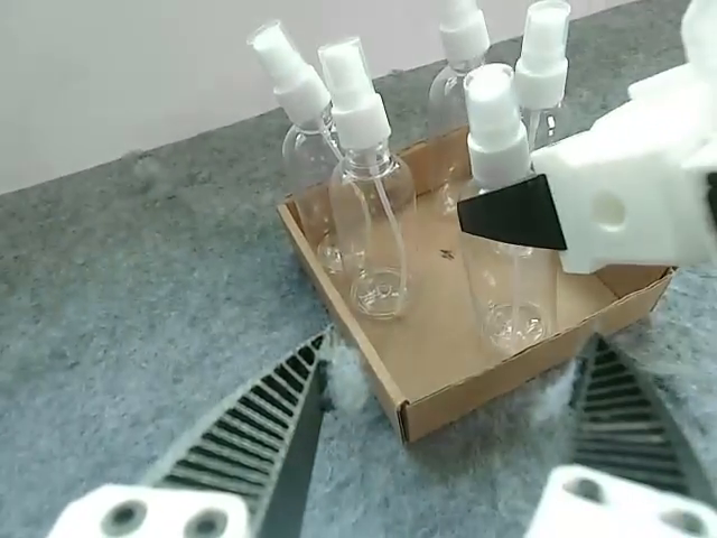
Between the point at column 399, row 194 and the point at column 663, row 237, the one more in the foreground is the point at column 663, row 237.
Of the point at column 368, row 210 and the point at column 421, row 136, the more remote from the camera is the point at column 421, row 136.
The z-distance from the camera to the point at column 430, row 48 is 46 cm.
